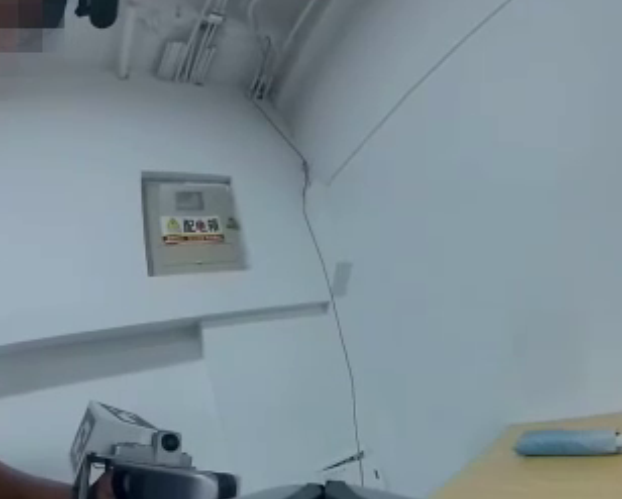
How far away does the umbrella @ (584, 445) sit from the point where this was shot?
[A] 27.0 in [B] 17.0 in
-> [B]
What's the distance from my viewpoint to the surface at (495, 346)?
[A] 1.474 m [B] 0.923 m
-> [B]
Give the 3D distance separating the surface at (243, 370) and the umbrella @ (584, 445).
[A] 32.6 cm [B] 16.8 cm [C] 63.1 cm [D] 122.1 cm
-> [D]
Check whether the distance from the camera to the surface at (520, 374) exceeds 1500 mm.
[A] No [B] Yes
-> [A]
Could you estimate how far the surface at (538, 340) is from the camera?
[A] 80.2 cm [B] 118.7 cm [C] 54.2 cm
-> [A]
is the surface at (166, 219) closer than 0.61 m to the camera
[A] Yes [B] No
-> [B]
